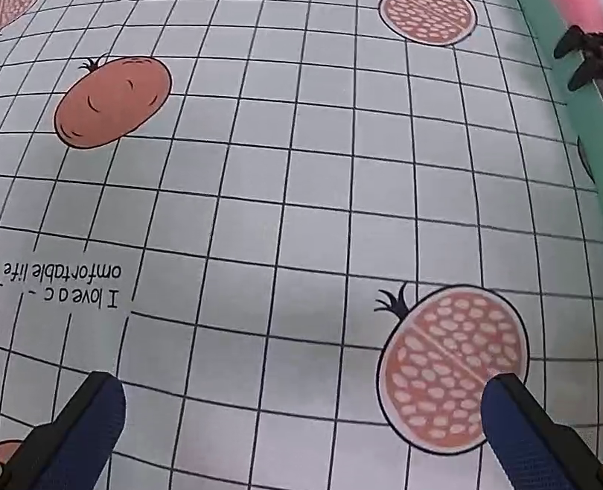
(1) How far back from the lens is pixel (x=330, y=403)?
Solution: roughly 165 millimetres
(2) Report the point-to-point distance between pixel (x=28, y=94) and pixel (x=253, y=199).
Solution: roughly 165 millimetres
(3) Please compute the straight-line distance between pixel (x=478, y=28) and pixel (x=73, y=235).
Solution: roughly 260 millimetres
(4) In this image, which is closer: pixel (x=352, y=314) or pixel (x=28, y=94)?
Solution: pixel (x=352, y=314)
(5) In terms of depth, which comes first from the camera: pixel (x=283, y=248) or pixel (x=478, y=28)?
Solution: pixel (x=283, y=248)
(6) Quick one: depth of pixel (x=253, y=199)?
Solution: roughly 200 millimetres
